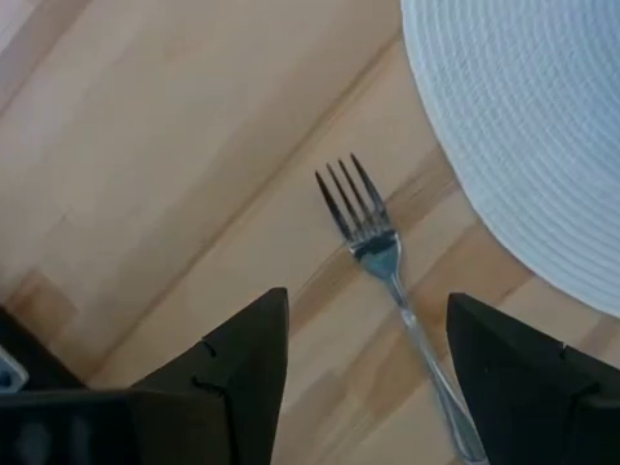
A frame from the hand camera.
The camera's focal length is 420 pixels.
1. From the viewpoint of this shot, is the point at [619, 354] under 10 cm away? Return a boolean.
false
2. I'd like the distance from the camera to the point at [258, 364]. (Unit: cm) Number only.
7.6
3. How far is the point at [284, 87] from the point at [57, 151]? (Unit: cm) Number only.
13.8
